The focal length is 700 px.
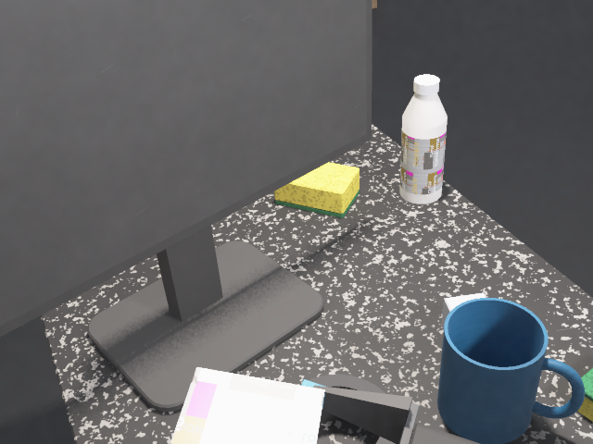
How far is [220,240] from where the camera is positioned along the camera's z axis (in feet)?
2.866

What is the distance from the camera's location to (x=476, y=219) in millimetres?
877

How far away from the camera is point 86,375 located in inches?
27.85

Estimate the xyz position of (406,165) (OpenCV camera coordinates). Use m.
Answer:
(0.139, -0.072, 0.889)

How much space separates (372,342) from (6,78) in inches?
16.82

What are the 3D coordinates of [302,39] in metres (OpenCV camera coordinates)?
(0.006, -0.177, 0.677)

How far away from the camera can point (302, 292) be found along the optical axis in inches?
30.42

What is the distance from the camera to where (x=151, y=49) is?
57.0 cm

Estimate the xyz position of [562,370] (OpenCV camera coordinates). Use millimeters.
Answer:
(217, 121, 572)

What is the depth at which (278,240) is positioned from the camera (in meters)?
0.868

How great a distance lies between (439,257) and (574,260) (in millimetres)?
1374

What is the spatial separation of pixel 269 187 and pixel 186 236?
0.106 metres

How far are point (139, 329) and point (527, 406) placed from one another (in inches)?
15.49

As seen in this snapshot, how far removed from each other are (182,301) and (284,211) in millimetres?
232

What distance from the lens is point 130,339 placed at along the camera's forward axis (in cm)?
73.1

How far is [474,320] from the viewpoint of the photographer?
25.05 inches

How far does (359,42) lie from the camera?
2.405 ft
